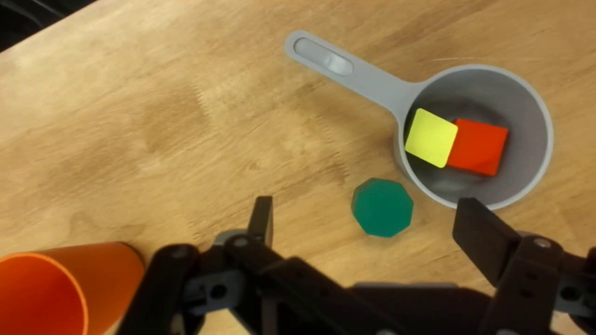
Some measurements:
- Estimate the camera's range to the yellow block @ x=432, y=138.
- 22.0 centimetres
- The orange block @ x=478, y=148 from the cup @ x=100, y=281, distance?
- 25.7 centimetres
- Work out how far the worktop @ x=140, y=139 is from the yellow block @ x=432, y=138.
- 22.5 centimetres
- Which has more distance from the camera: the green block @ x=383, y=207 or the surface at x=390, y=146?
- The surface at x=390, y=146
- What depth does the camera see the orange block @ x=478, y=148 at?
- 22.4 centimetres
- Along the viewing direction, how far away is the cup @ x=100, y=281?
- 21.5 centimetres
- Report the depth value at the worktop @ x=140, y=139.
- 28.1 centimetres
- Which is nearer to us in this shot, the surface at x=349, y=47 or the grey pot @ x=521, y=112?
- The grey pot @ x=521, y=112
